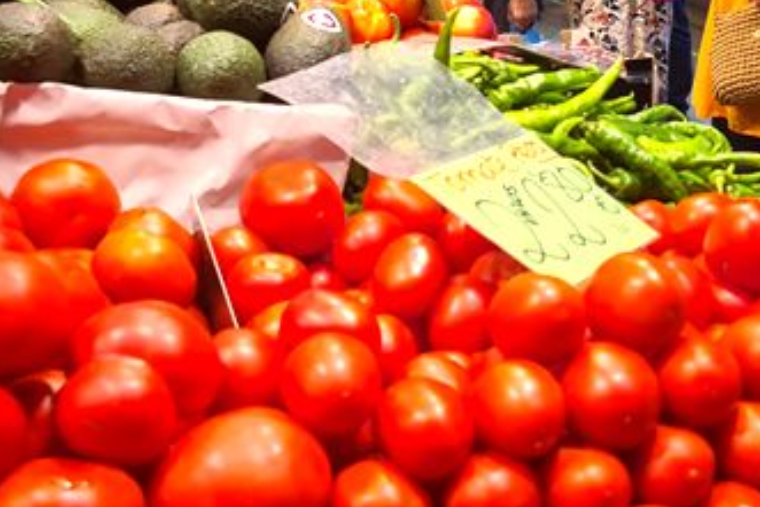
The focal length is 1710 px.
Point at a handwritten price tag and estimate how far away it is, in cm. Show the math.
Location: (538, 207)
Edge pixels: (435, 168), (644, 246)
Size in the image = √((644 − 435)² + (246 − 168)²) = 223 px
True size ≈ 15.5 cm
Distance from the camera = focal length × true size / size in the image = 1710 × 15.5 / 223 = 118.9 cm
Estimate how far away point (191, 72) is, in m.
1.417
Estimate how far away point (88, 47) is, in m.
1.404
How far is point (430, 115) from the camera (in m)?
1.296
